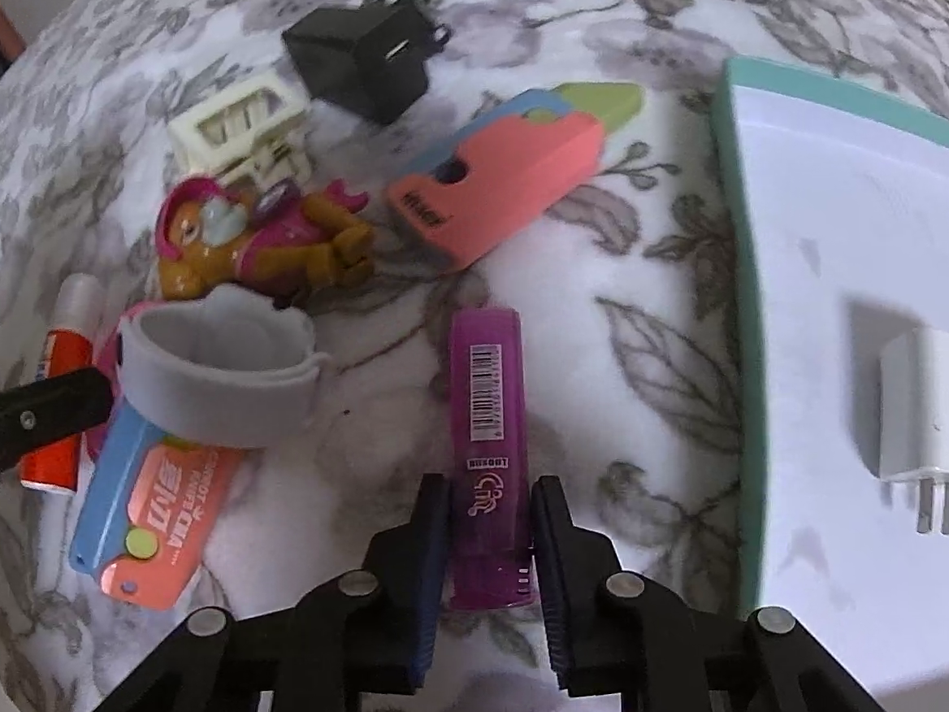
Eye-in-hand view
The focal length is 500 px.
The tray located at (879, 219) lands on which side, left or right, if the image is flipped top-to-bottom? right
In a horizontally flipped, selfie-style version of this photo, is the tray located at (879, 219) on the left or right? left
